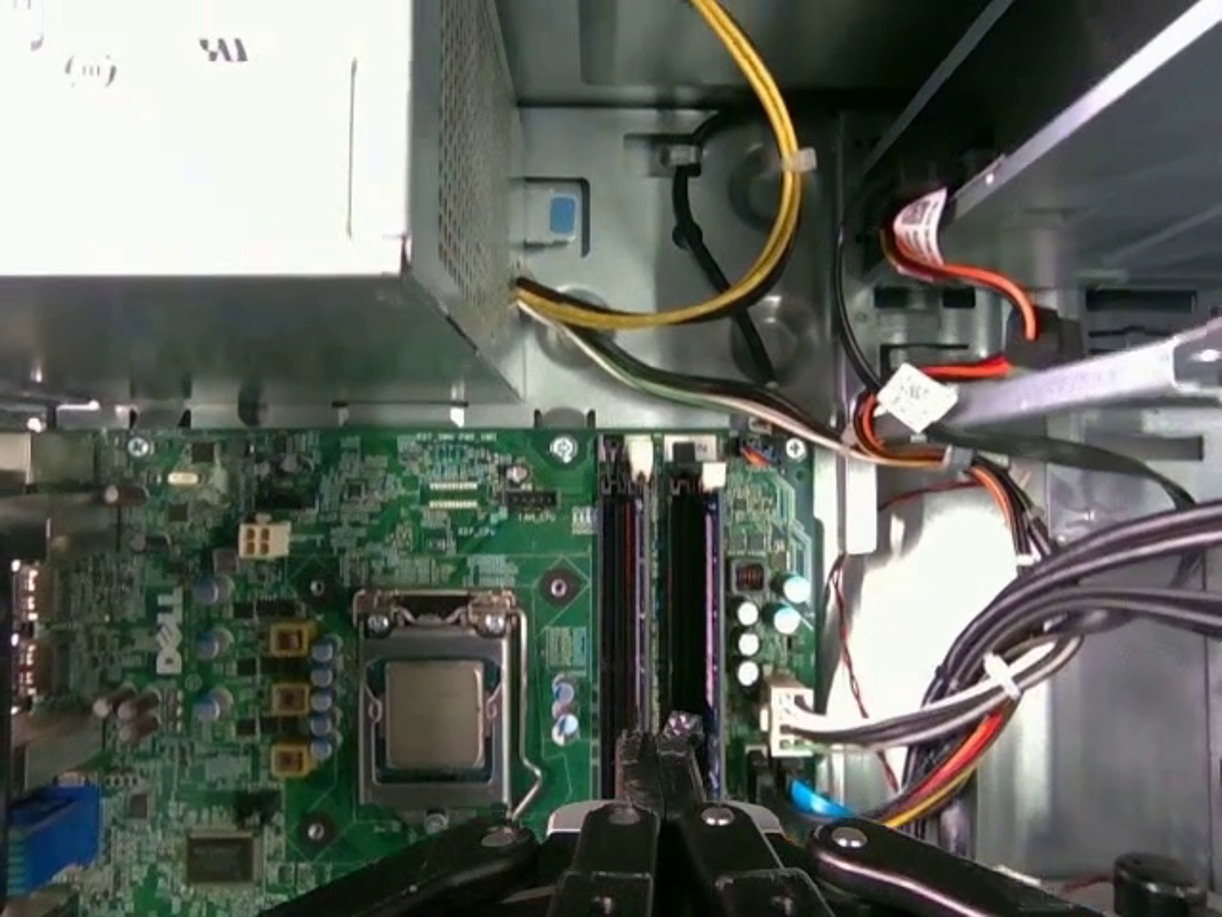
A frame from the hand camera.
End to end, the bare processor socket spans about 6.5 cm.
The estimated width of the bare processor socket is 4.6 cm.
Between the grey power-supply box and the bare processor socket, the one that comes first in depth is the grey power-supply box.
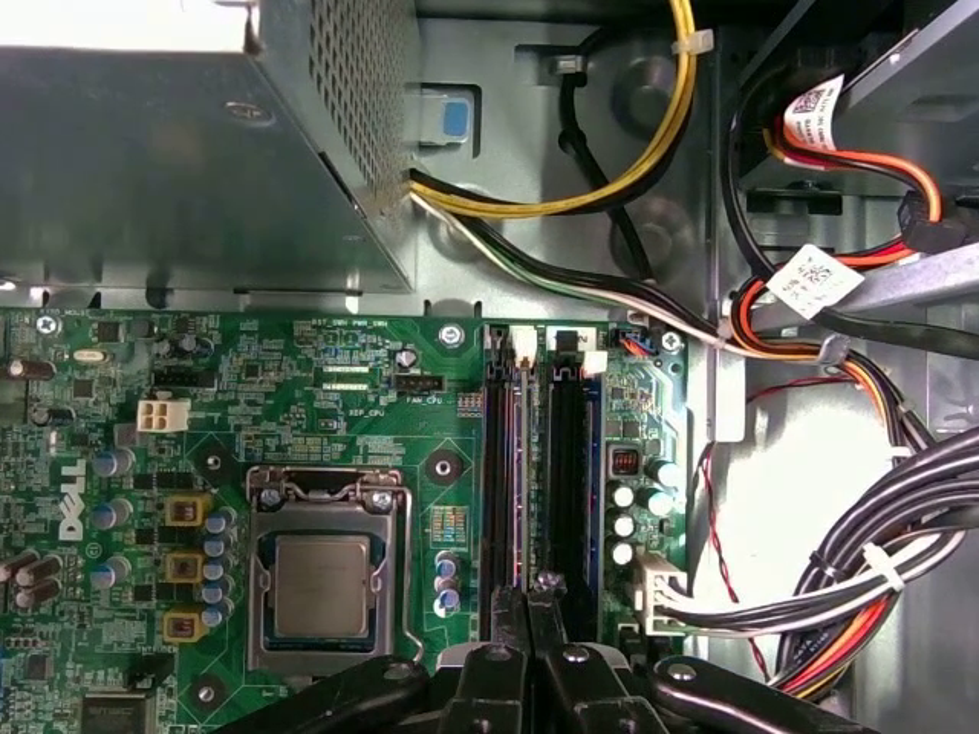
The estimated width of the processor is 3.1 cm.
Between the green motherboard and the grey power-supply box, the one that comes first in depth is the grey power-supply box.
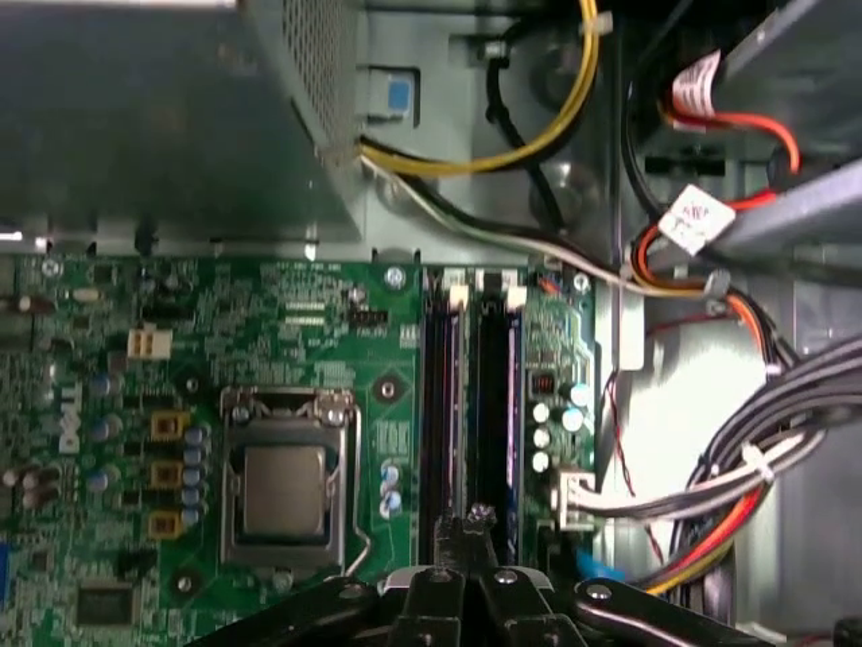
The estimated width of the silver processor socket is 4.6 cm.
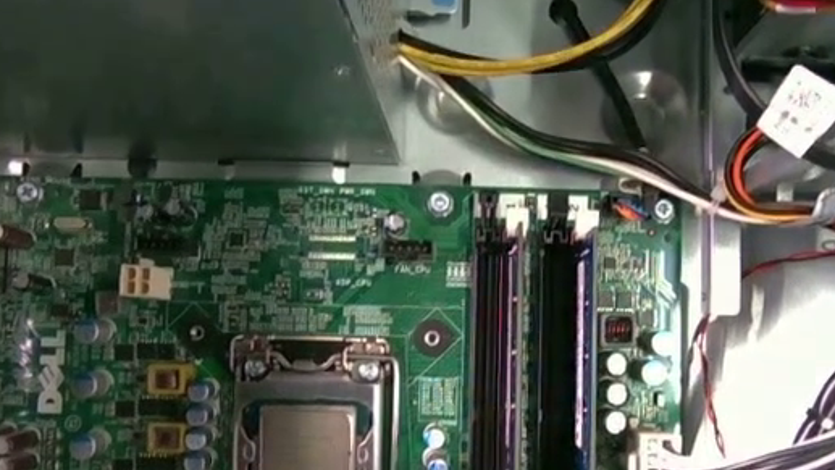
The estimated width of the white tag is 1.4 cm.
